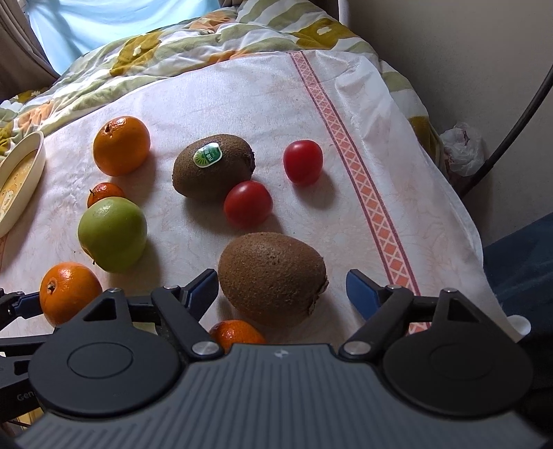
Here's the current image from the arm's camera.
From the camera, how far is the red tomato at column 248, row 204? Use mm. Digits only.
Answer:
166
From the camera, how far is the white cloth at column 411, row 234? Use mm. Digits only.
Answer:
161
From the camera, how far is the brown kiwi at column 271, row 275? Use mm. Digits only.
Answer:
121
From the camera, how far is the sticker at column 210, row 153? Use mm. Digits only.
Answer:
172
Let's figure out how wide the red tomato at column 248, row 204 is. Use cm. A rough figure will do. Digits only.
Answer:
3
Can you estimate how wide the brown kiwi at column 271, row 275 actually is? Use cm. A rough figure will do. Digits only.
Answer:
5
